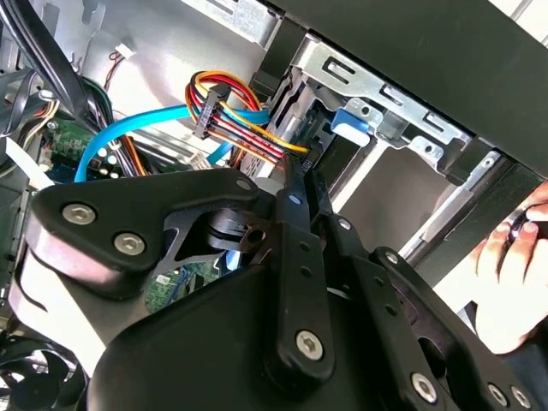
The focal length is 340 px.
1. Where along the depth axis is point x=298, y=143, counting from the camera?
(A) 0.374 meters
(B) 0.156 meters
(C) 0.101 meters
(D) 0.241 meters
(B)
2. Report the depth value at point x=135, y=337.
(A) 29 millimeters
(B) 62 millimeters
(B)
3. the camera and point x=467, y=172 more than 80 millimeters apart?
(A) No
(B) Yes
(B)
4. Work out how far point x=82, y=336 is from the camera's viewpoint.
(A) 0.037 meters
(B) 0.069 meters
(B)
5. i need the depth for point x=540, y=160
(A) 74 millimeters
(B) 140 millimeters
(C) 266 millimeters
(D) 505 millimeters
(B)
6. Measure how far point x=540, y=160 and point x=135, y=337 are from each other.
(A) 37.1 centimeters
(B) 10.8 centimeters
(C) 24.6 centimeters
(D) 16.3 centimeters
(D)
